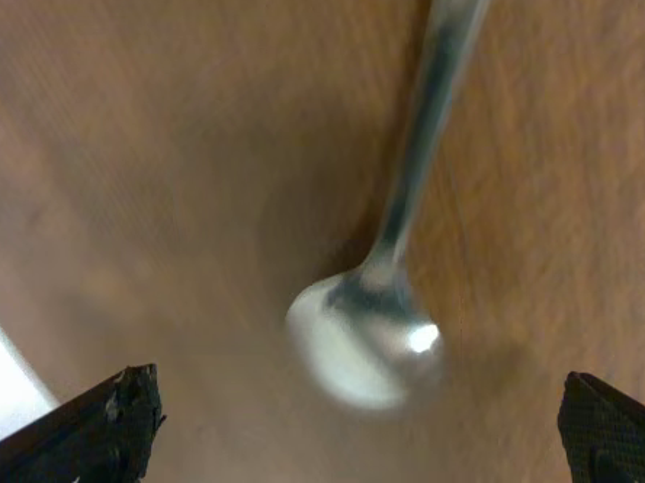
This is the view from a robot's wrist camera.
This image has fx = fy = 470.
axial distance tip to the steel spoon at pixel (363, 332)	3.0 centimetres.
